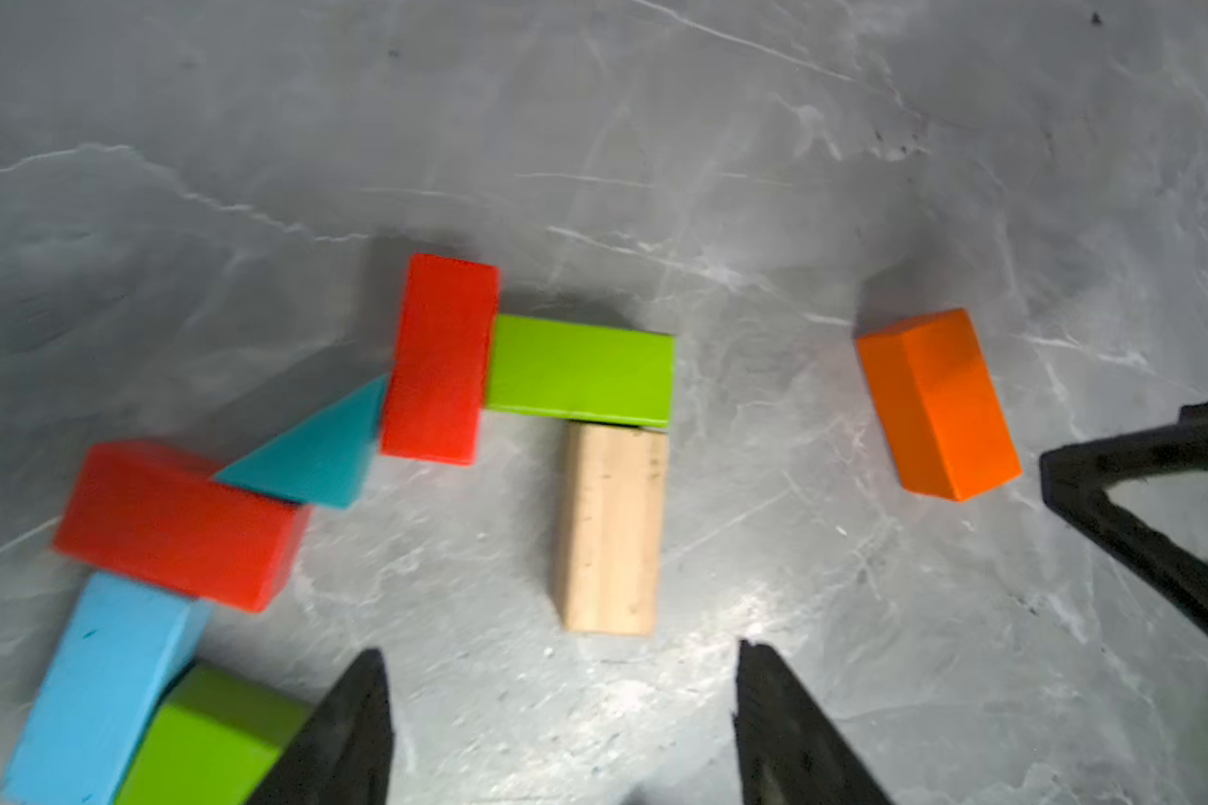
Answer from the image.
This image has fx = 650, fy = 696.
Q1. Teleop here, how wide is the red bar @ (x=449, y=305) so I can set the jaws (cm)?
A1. Approximately 2.8 cm.

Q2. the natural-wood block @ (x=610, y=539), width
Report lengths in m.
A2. Approximately 0.032 m.

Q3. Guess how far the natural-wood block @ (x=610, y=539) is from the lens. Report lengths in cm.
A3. Approximately 20.3 cm.

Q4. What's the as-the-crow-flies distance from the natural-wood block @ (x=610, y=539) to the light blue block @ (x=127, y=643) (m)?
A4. Approximately 0.136 m.

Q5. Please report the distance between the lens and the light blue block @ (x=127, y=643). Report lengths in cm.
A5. Approximately 17.7 cm.

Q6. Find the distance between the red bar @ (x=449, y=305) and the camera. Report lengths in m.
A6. Approximately 0.202 m.

